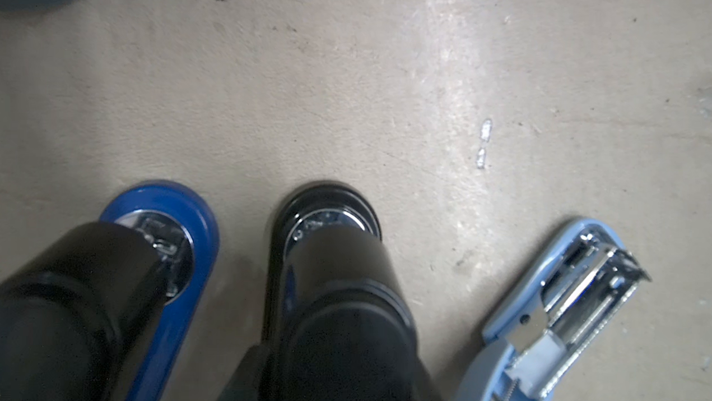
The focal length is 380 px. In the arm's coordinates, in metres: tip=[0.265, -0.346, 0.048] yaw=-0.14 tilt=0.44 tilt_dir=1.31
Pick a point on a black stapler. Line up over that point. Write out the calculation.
Black stapler: pixel (325, 204)
Going straight down, the gripper lands at: (327, 367)
Offset right in the picture ≈ 0.001 m
Offset up in the picture ≈ 0.034 m
Picture right, in the arm's axes = (cos(yaw), sin(yaw)) = (cos(-0.14), sin(-0.14)) = (0.990, -0.140)
Picture up, in the arm's axes = (-sin(yaw), cos(yaw)) = (0.140, 0.990)
Move = offset right × picture right + offset up × picture up = 0.001 × (0.990, -0.140) + 0.034 × (0.140, 0.990) = (0.006, 0.034) m
New position = tip + move = (0.265, -0.346) + (0.006, 0.034) = (0.271, -0.312) m
Length of the move = √(0.006² + 0.034²) = 0.035 m
Lined up before moving (within 0.02 m)? 0.035 ≥ 0.02, so no
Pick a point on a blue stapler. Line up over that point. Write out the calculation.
Blue stapler: pixel (198, 244)
Going straight down, the gripper lands at: (327, 367)
Offset right in the picture ≈ -0.038 m
Offset up in the picture ≈ 0.022 m
Picture right, in the arm's axes = (cos(yaw), sin(yaw)) = (cos(-0.14), sin(-0.14)) = (0.990, -0.140)
Picture up, in the arm's axes = (-sin(yaw), cos(yaw)) = (0.140, 0.990)
Move = offset right × picture right + offset up × picture up = -0.038 × (0.990, -0.140) + 0.022 × (0.140, 0.990) = (-0.035, 0.027) m
New position = tip + move = (0.265, -0.346) + (-0.035, 0.027) = (0.230, -0.319) m
Length of the move = √((-0.035)² + 0.027²) = 0.044 m
Lined up before moving (within 0.02 m)? 0.044 ≥ 0.02, so no
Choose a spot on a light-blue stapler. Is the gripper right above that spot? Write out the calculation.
Light-blue stapler: pixel (565, 313)
Going straight down, the gripper lands at: (327, 367)
Offset right in the picture ≈ 0.082 m
Offset up in the picture ≈ -0.003 m
Picture right, in the arm's axes = (cos(yaw), sin(yaw)) = (cos(-0.14), sin(-0.14)) = (0.990, -0.140)
Picture up, in the arm's axes = (-sin(yaw), cos(yaw)) = (0.140, 0.990)
Move = offset right × picture right + offset up × picture up = 0.082 × (0.990, -0.140) + (-0.003) × (0.140, 0.990) = (0.081, -0.014) m
New position = tip + move = (0.265, -0.346) + (0.081, -0.014) = (0.346, -0.360) m
Length of the move = √(0.081² + (-0.014)²) = 0.082 m
Lined up (within 0.02 m)? 0.082 ≥ 0.02, so no
